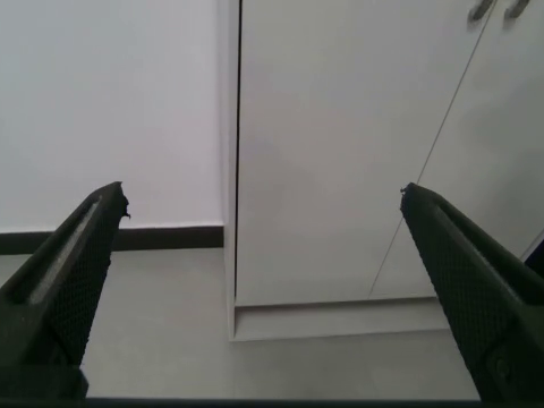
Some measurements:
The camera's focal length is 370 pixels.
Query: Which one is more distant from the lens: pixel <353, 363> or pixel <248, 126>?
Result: Pixel <353, 363>
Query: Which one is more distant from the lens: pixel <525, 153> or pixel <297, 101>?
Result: Pixel <525, 153>
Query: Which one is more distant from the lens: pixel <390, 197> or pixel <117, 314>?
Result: Pixel <117, 314>
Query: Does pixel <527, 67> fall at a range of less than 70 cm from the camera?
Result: Yes
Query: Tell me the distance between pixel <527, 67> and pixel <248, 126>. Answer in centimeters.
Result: 29.6 cm
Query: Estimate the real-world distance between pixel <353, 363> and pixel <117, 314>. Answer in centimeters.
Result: 47.1 cm
